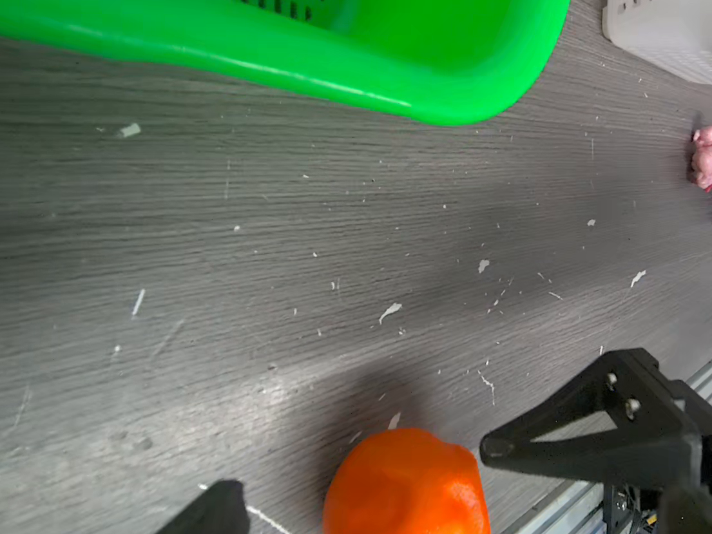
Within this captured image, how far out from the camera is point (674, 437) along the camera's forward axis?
132 millimetres

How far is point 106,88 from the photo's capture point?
0.16 meters

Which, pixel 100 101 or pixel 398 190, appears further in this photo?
pixel 398 190

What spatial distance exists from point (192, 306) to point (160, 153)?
0.178ft

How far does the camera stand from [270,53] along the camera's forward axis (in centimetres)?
9.1

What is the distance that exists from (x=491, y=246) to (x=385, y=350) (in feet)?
0.32

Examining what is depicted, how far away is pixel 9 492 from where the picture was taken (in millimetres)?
163

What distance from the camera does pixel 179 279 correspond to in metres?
0.18

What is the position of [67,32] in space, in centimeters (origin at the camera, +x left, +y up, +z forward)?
(4.3, 3.4, 7.7)

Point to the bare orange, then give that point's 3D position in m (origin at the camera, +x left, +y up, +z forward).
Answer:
[406, 525], at (-0.021, -0.096, 0.171)

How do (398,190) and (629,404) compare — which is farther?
(398,190)

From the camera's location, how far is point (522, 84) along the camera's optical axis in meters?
0.13

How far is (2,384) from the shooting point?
0.524 feet

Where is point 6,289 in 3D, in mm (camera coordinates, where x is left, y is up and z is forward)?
(104, -6, 157)

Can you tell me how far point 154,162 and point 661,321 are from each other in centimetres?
49.6

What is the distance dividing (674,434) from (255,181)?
183mm

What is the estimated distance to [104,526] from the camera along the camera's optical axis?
178 mm

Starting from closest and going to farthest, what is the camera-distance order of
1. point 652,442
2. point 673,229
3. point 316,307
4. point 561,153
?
1. point 652,442
2. point 316,307
3. point 561,153
4. point 673,229
